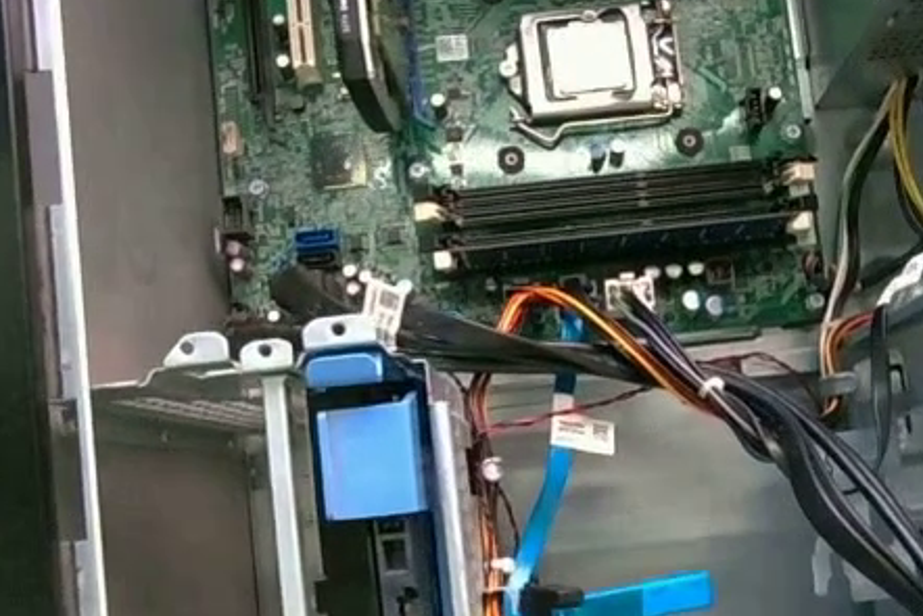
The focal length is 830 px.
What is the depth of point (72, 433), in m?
0.183
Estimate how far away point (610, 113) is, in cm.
34.4
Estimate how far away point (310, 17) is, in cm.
33.1
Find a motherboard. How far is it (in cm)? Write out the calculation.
Position in the image: (472, 107)
Endpoints: (220, 127), (807, 127)
Apparent size = 807 − 220 = 587 px
Physical size ≈ 24.3 cm
Depth = focal length × physical size / apparent size = 830 × 24.3 / 587 = 34.4 cm
